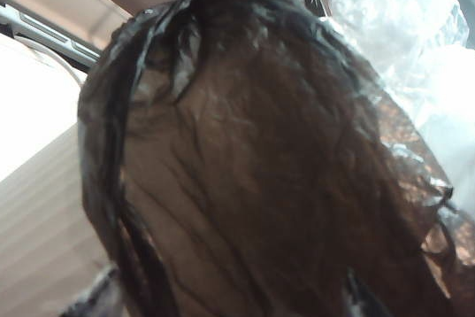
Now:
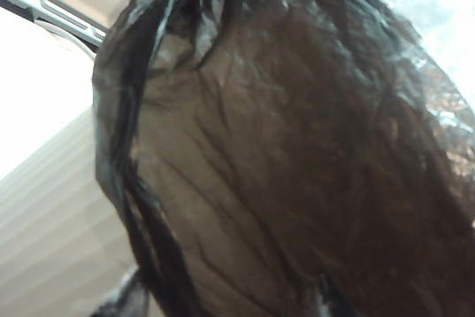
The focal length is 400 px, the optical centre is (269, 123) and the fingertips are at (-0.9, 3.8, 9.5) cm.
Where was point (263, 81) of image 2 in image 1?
[235, 116]
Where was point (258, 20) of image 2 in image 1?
[231, 60]
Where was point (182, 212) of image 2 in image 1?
[157, 236]
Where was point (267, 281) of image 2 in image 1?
[237, 301]
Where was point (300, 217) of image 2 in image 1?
[267, 241]
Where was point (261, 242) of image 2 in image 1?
[231, 265]
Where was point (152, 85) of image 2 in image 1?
[132, 117]
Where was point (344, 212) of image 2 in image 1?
[308, 237]
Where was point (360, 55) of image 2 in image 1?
[323, 92]
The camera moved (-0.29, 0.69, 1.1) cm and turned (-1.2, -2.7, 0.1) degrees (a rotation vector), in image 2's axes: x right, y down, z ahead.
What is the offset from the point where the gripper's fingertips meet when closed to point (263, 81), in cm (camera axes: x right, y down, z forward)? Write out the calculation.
Same point in image 1: (235, 116)
Lens distortion: small
Corrected for the turn = (235, 116) rotated by (1.2, 2.7, -0.1) degrees = (254, 108)
Parallax in y = 108 - 81 = 27 px
Pixels from centre = 108 - 123 = -15 px
Depth = (focal length * move down - pixels from centre * move ahead) / parallax = (400 * 0.69 - (-15) * 1.1) / 27 = (276 - (-16.5)) / 27 = 292.5 / 27 = 10.8 cm
Right of the camera = (x - centre x) * depth / focal length = (263 - 269) * 10.8 / 400 = -0.2 cm
Down from the camera = (y - centre y) * depth / focal length = (81 - 123) * 10.8 / 400 = -1.1 cm
From the fingertips = (right, down, depth) - fingertips = (-0.2, -1.1, 10.8) - (-0.9, 3.8, 9.5) = (0.7, -4.9, 1.3) cm
Would the fingertips close on that exact spot? no
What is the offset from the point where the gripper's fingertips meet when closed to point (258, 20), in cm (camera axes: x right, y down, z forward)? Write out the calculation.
Same point in image 1: (231, 60)
Lens distortion: small
Corrected for the turn = (231, 60) rotated by (1.2, 2.7, -0.1) degrees = (250, 52)
Parallax in y = 52 - 20 = 32 px
Pixels from centre = 52 - 123 = -71 px
Depth = (focal length * move down - pixels from centre * move ahead) / parallax = (400 * 0.69 - (-71) * 1.1) / 32 = (276 - (-78.1)) / 32 = 354.1 / 32 = 11.1 cm
Right of the camera = (x - centre x) * depth / focal length = (258 - 269) * 11.1 / 400 = -0.3 cm
Down from the camera = (y - centre y) * depth / focal length = (20 - 123) * 11.1 / 400 = -2.9 cm
From the fingertips = (right, down, depth) - fingertips = (-0.3, -2.9, 11.1) - (-0.9, 3.8, 9.5) = (0.6, -6.7, 1.6) cm
Would the fingertips close on that exact spot? no
